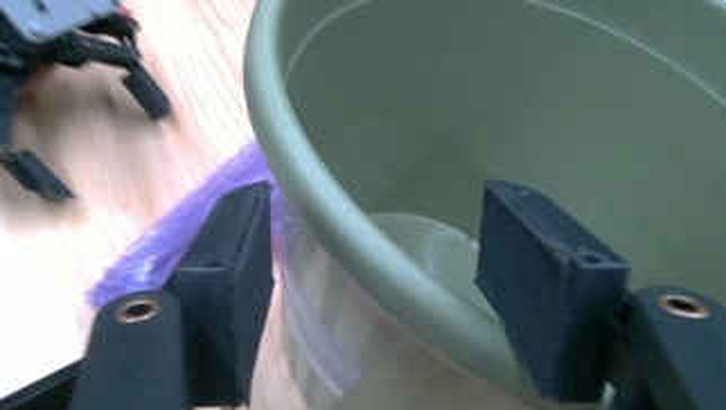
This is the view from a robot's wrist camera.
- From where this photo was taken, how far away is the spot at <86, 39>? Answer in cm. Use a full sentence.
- From where the picture was taken, the spot at <86, 39> is about 31.1 cm away.
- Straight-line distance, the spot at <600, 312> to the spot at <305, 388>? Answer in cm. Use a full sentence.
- The direct distance between the spot at <600, 312> and the spot at <305, 388> works out to 20.4 cm.
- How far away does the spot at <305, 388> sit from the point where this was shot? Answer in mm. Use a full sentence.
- The z-distance from the camera to the spot at <305, 388> is 251 mm.
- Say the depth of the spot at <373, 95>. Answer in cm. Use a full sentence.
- The z-distance from the camera to the spot at <373, 95> is 22.1 cm.
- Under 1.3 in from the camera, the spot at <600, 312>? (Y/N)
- N.
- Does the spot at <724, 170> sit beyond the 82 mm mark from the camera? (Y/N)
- Y.
